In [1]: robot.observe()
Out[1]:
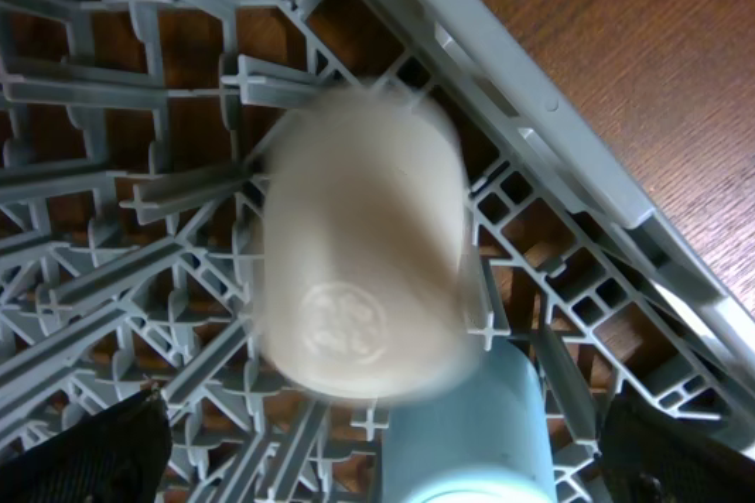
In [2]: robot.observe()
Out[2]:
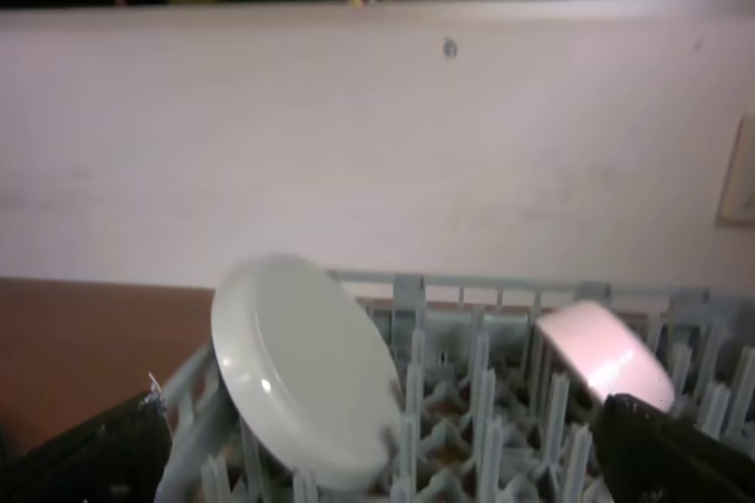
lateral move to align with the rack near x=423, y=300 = Right 4 centimetres.
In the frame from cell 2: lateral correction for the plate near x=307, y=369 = Left 5 centimetres.
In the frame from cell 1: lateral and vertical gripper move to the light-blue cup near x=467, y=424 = Right 3 centimetres, then down 5 centimetres.
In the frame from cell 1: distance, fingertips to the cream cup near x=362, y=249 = 5 centimetres.
